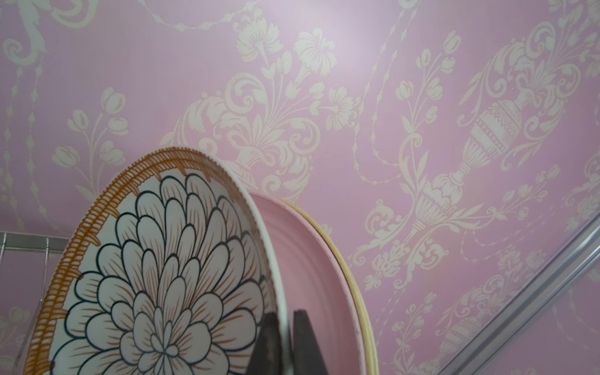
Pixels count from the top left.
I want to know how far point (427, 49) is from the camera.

It's 12.9in away.

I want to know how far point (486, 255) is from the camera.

It's 19.6in away.

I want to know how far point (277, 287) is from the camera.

It's 3.5in away.

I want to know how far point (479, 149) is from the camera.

It's 15.9in away.

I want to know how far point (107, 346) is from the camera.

It's 6.9in away.

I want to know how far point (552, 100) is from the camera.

It's 16.0in away.

